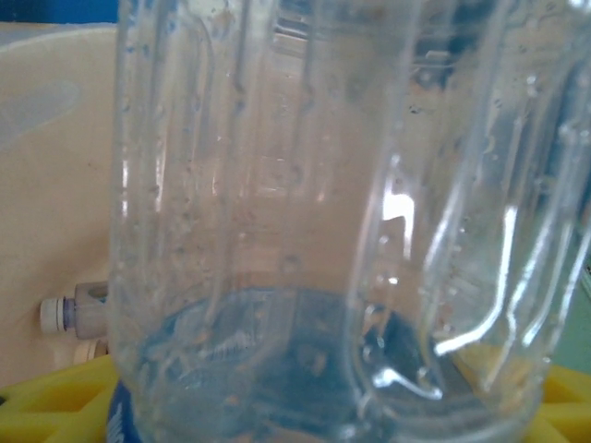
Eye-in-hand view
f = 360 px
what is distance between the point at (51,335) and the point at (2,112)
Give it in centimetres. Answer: 26.2 cm
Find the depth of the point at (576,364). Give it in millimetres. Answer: 441 mm
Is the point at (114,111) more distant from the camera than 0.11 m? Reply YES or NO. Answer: YES
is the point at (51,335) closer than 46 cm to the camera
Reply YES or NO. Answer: YES
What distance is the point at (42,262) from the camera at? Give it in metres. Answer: 0.289 m
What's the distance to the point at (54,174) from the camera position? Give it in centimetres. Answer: 23.4 cm
